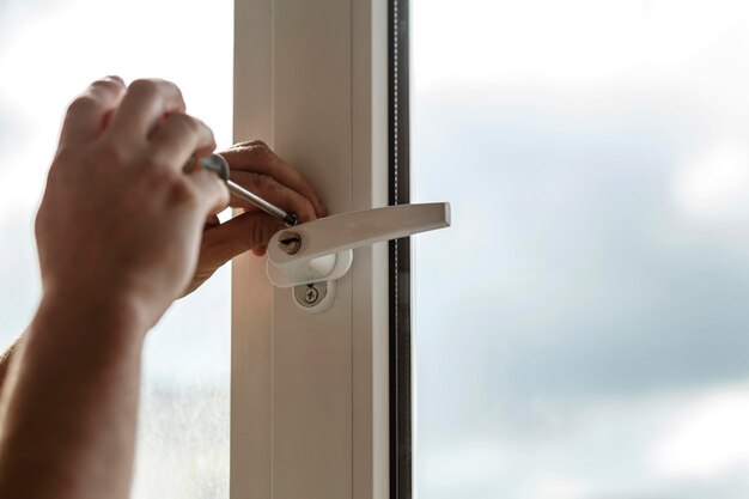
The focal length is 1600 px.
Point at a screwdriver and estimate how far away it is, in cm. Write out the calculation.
Location: (241, 190)
Endpoints: (193, 158), (293, 225)
Size in the image = √((293 − 193)² + (225 − 158)²) = 120 px
Physical size ≈ 6.9 cm
Distance = focal length × physical size / size in the image = 1600 × 6.9 / 120 = 92.0 cm
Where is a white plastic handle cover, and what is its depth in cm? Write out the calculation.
Location: (346, 238)
Endpoints: (267, 269), (449, 205)
Size in the image = √((449 − 267)² + (269 − 205)²) = 193 px
Physical size ≈ 12.0 cm
Distance = focal length × physical size / size in the image = 1600 × 12.0 / 193 = 99.5 cm
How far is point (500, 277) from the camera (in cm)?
101.6
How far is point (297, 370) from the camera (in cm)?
106.7
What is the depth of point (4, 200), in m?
1.278
